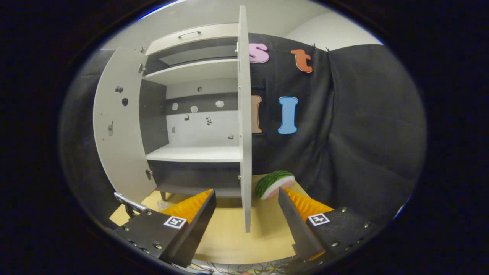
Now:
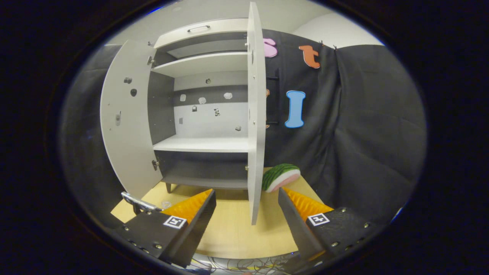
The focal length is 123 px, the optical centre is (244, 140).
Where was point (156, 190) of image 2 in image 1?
[152, 198]
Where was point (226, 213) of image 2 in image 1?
[222, 220]
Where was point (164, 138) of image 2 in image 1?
[156, 147]
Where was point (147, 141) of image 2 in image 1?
[139, 151]
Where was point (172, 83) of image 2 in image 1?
[164, 92]
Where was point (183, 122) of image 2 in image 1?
[175, 131]
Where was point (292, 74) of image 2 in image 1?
[284, 80]
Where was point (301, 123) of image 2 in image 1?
[294, 129]
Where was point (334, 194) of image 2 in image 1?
[330, 197]
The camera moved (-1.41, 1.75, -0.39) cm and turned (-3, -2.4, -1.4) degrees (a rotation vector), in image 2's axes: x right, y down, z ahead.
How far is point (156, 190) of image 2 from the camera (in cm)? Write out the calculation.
Match in image 1: (152, 198)
Lens distortion: too large to triangulate
Depth by eye ≈ 59.1 cm
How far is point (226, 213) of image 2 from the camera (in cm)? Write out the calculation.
Match in image 1: (222, 220)
Lens distortion: too large to triangulate
Depth by eye ≈ 51.6 cm
